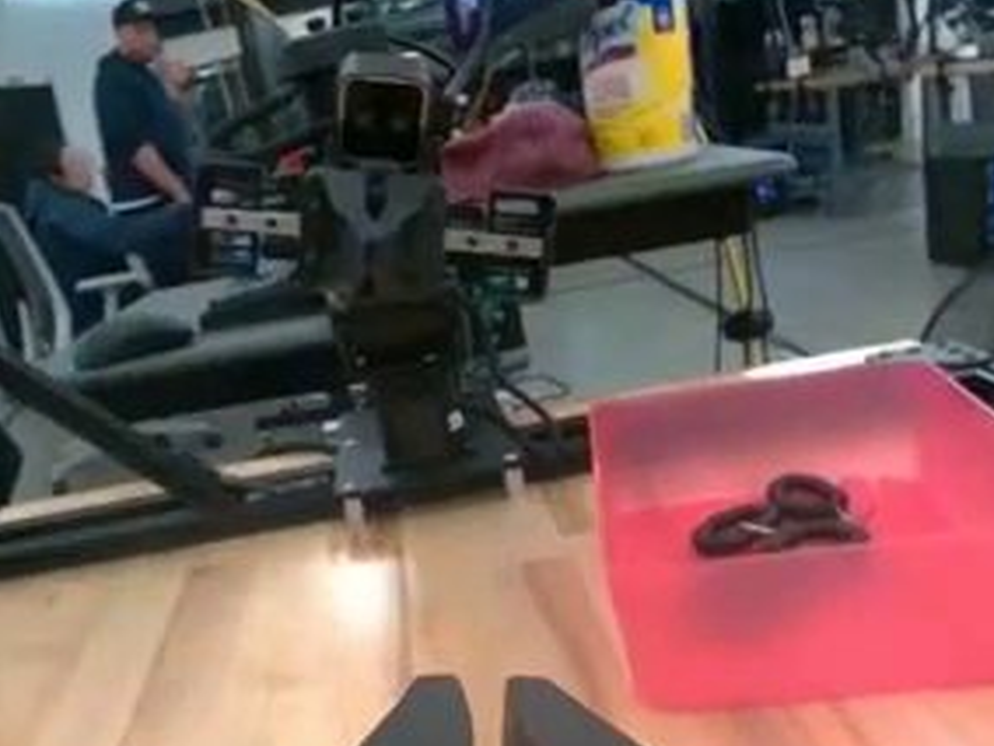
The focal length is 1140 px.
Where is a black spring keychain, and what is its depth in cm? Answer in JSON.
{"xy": [796, 520], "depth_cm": 61.3}
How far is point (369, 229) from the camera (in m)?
0.55
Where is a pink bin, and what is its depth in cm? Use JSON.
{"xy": [943, 607], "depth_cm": 42.7}
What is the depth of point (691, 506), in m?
0.67
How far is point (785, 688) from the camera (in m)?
0.45
